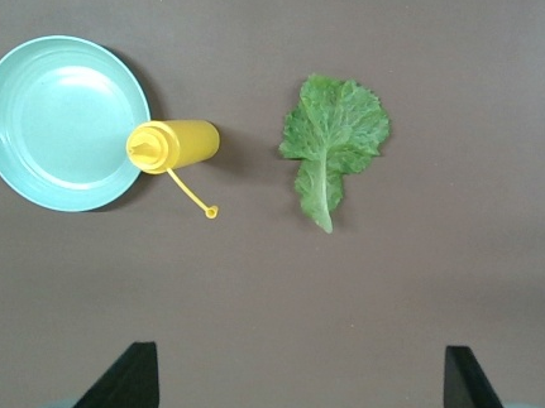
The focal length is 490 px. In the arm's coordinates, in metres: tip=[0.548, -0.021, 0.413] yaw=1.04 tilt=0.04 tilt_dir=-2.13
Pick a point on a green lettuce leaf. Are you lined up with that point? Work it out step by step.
Green lettuce leaf: pixel (336, 129)
Spot straight below the gripper: (340, 191)
Error right in the image ≈ -0.003 m
Error up in the image ≈ 0.070 m
Image right, in the arm's axes = (cos(yaw), sin(yaw)) = (cos(1.04), sin(1.04)) = (0.506, 0.862)
Image up, in the arm's axes = (-sin(yaw), cos(yaw)) = (-0.862, 0.506)
Move = error right × image right + error up × image up = -0.003 × (0.506, 0.862) + 0.070 × (-0.862, 0.506) = (-0.062, 0.033) m
Target = tip + move = (0.548, -0.021) + (-0.062, 0.033) = (0.486, 0.012) m
Length of the move = √((-0.062)² + 0.033²) = 0.070 m
Lined up (within 0.02 m)? 0.070 ≥ 0.02, so no
